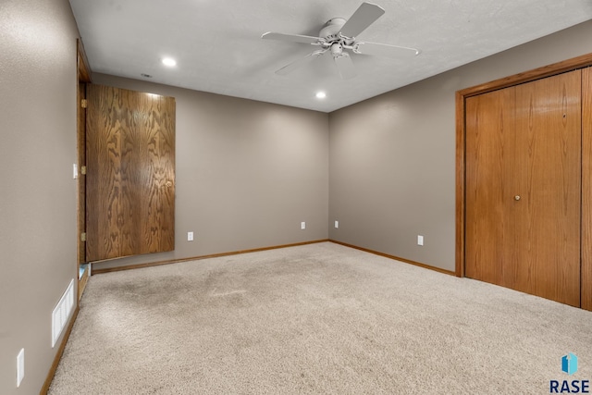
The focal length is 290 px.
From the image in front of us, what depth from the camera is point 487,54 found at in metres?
2.89

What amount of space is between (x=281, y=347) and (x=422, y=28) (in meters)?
2.69

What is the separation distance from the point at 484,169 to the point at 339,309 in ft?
7.09

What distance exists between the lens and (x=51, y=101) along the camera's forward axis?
165cm

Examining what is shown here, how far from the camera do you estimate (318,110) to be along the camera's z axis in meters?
5.07

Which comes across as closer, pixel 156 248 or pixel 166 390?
pixel 166 390

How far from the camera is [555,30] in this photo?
2.46m

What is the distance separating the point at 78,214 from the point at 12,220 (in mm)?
1529

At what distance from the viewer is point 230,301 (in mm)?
2566

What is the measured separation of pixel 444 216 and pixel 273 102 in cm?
298

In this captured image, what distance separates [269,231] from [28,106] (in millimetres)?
3566

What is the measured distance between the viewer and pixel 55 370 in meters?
1.59

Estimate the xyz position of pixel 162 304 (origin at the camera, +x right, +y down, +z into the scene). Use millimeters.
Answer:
(-1157, 929, 2482)

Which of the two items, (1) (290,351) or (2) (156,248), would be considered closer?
(1) (290,351)

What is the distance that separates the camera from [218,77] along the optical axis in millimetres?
3475

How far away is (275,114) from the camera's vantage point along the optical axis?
464 centimetres

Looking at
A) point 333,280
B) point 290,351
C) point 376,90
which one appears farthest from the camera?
point 376,90

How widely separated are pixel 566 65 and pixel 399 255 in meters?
2.59

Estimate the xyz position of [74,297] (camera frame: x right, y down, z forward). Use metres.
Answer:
(-1.72, 0.77, 2.22)

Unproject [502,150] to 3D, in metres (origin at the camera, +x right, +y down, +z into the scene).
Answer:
(2.10, -0.48, 2.91)

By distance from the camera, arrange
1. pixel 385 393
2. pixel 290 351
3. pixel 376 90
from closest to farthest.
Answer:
pixel 385 393, pixel 290 351, pixel 376 90

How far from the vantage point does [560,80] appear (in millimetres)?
2527

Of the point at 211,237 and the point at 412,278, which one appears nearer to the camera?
the point at 412,278
